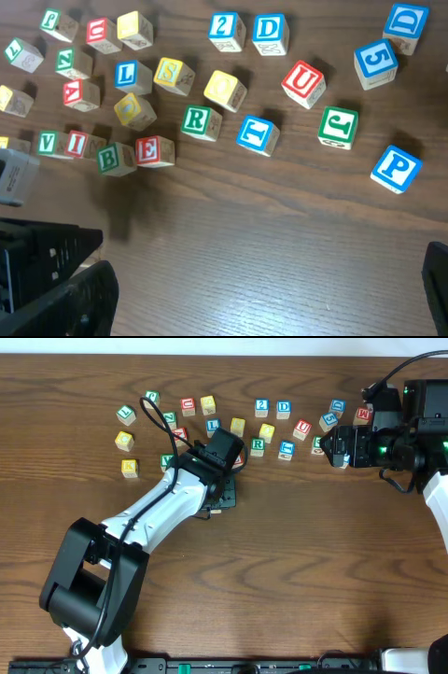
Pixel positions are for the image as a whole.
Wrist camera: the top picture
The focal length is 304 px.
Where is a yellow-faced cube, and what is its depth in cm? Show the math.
Pixel: (171, 76)
Edge pixels: (169, 91), (179, 60)
Size in pixels = sqrt((179 - 169)^2 + (91 - 60)^2) = 33 px
Physical size: about 3.6 cm
Distance = focal length * physical size / size in pixels = 304 * 3.6 / 33 = 33.2 cm
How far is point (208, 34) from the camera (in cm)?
36.0
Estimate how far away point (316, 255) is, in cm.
28.9
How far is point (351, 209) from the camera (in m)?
0.286
